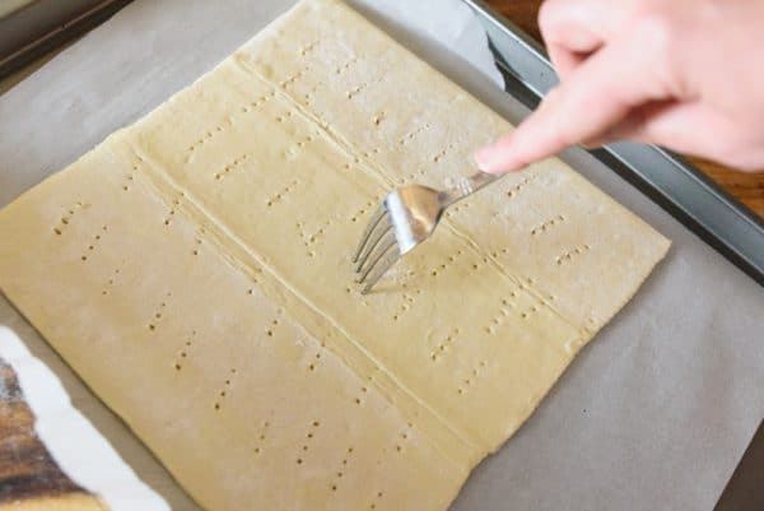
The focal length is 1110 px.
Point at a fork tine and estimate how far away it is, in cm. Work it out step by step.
Location: (369, 230)
Edge pixels: (353, 261), (383, 203)
Span in the image = √((383 − 353)² + (261 − 203)²) = 65 px
True span ≈ 3.3 cm
Distance = focal length × true span ÷ span in the image = 1110 × 3.3 ÷ 65 = 56.4 cm
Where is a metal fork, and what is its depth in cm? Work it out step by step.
Location: (406, 224)
Edge pixels: (355, 266), (484, 172)
Span in the image = √((484 − 355)² + (266 − 172)²) = 160 px
True span ≈ 8.0 cm
Distance = focal length × true span ÷ span in the image = 1110 × 8.0 ÷ 160 = 55.5 cm
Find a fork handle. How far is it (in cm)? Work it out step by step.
Location: (467, 187)
Edge pixels: (441, 200), (502, 175)
Span in the image = √((502 − 441)² + (200 − 175)²) = 66 px
True span ≈ 3.1 cm
Distance = focal length × true span ÷ span in the image = 1110 × 3.1 ÷ 66 = 52.1 cm
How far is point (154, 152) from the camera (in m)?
0.60
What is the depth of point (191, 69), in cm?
65.3
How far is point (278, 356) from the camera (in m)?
0.56
